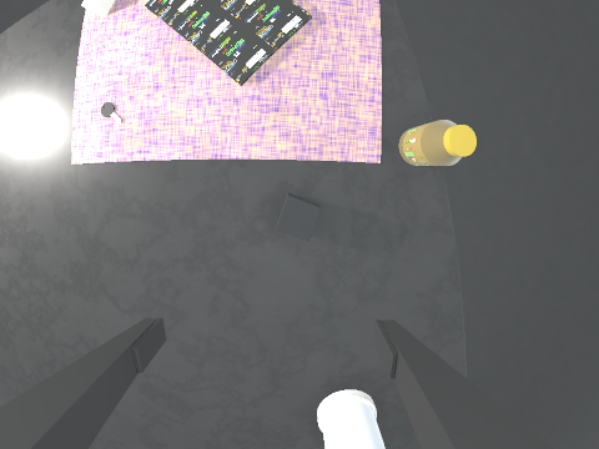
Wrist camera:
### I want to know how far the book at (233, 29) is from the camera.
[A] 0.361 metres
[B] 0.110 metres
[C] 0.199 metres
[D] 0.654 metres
[A] 0.361 metres

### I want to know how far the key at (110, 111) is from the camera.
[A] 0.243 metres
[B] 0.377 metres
[B] 0.377 metres

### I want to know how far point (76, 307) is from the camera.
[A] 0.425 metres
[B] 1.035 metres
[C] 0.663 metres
[A] 0.425 metres

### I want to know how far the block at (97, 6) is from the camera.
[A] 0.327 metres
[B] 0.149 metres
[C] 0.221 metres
[A] 0.327 metres

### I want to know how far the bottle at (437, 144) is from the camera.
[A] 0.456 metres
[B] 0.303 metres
[B] 0.303 metres

